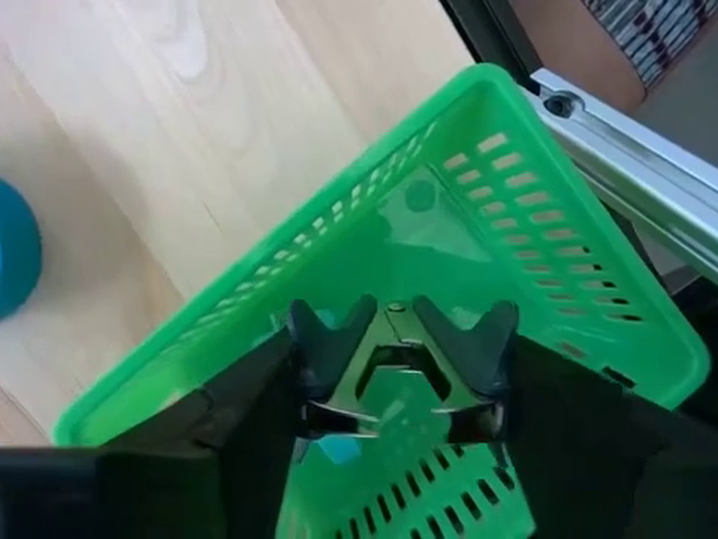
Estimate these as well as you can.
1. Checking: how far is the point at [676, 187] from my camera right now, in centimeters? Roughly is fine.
14 cm
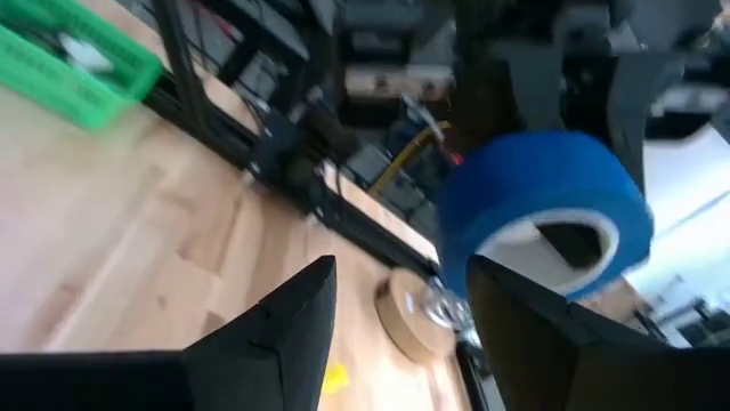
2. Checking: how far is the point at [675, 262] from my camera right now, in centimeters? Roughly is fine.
332 cm
